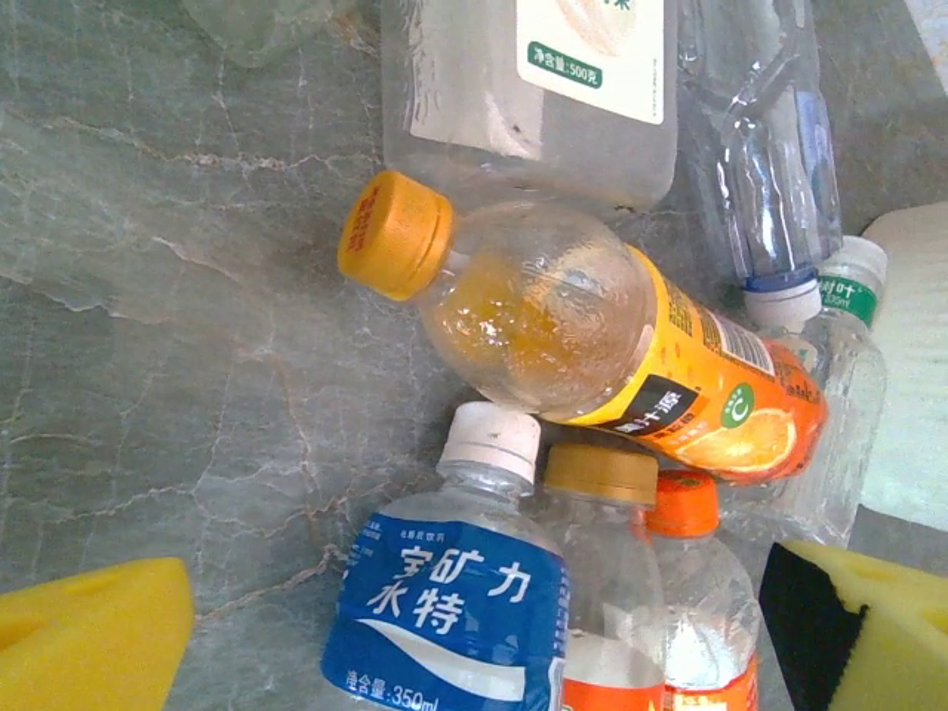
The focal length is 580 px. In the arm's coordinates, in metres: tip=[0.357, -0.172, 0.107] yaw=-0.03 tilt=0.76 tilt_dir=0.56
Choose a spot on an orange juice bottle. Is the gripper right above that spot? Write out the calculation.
Orange juice bottle: at (554, 317)
Spot straight below the gripper: (275, 465)
Error right in the image ≈ 0.059 m
Error up in the image ≈ 0.041 m
Image right, in the arm's axes = (cos(yaw), sin(yaw)) = (cos(-0.03), sin(-0.03)) = (1.000, -0.030)
Image up, in the arm's axes = (-sin(yaw), cos(yaw)) = (0.030, 1.000)
Move = error right × image right + error up × image up = 0.059 × (1.000, -0.030) + 0.041 × (0.030, 1.000) = (0.060, 0.039) m
Goal = tip + move = (0.357, -0.172) + (0.060, 0.039) = (0.417, -0.133) m
Length of the move = √(0.060² + 0.039²) = 0.072 m
Lined up (within 0.02 m)? 0.072 ≥ 0.02, so no
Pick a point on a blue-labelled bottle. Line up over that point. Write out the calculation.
Blue-labelled bottle: at (452, 611)
Spot straight below the gripper: (275, 465)
Error right in the image ≈ 0.025 m
Error up in the image ≈ -0.031 m
Image right, in the arm's axes = (cos(yaw), sin(yaw)) = (cos(-0.03), sin(-0.03)) = (1.000, -0.030)
Image up, in the arm's axes = (-sin(yaw), cos(yaw)) = (0.030, 1.000)
Move = error right × image right + error up × image up = 0.025 × (1.000, -0.030) + (-0.031) × (0.030, 1.000) = (0.024, -0.032) m
Goal = tip + move = (0.357, -0.172) + (0.024, -0.032) = (0.381, -0.204) m
Length of the move = √(0.024² + (-0.032)²) = 0.040 m
Lined up before moving (within 0.02 m)? 0.040 ≥ 0.02, so no
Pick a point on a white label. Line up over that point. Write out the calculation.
White label: at (594, 52)
Spot straight below the gripper: (275, 465)
Error right in the image ≈ 0.076 m
Error up in the image ≈ 0.115 m
Image right, in the arm's axes = (cos(yaw), sin(yaw)) = (cos(-0.03), sin(-0.03)) = (1.000, -0.030)
Image up, in the arm's axes = (-sin(yaw), cos(yaw)) = (0.030, 1.000)
Move = error right × image right + error up × image up = 0.076 × (1.000, -0.030) + 0.115 × (0.030, 1.000) = (0.079, 0.113) m
Goal = tip + move = (0.357, -0.172) + (0.079, 0.113) = (0.436, -0.059) m
Length of the move = √(0.079² + 0.113²) = 0.138 m
Lined up before moving (within 0.02 m)? 0.138 ≥ 0.02, so no
